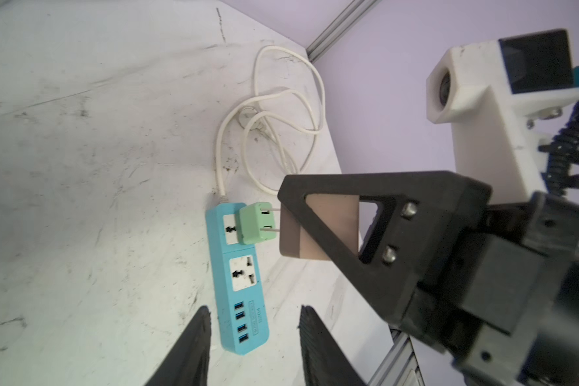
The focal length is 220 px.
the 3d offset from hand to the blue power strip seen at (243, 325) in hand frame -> left 16 millimeters, then down 150 millimeters, then forward 101 millimeters
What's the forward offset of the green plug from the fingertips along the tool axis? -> 144 millimeters
